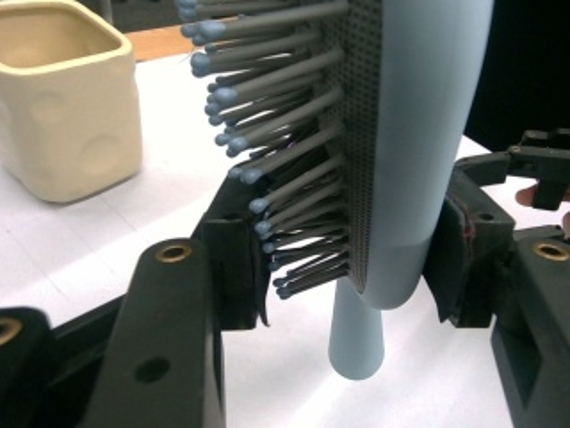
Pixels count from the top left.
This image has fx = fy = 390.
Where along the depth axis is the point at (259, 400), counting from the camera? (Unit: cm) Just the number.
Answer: 23.2
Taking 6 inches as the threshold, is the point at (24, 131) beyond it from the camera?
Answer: Yep
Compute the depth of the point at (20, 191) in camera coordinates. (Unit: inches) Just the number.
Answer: 11.7
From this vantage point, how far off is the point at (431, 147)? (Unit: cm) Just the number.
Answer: 7.0
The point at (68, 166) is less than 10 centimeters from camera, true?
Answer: Nope
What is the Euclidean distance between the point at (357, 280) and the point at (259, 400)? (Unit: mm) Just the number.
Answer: 165
